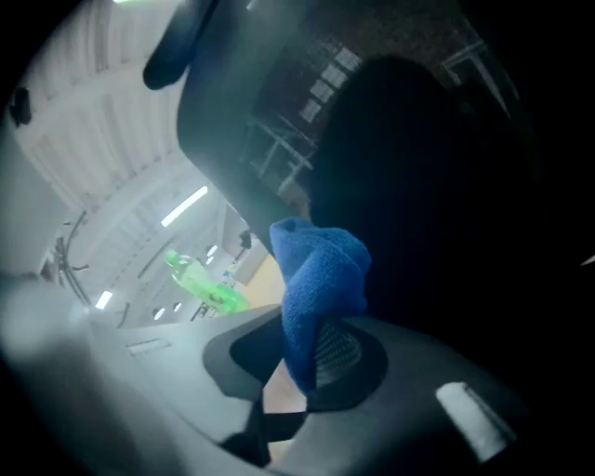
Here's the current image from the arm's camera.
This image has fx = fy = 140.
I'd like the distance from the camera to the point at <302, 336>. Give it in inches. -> 3.2 inches
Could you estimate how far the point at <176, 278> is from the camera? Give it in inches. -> 9.5 inches
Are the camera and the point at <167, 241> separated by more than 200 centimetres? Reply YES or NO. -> YES
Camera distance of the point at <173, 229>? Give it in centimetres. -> 297.2 centimetres
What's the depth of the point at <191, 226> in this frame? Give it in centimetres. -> 357.5 centimetres
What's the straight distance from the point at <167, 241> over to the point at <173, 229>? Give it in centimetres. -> 41.5 centimetres
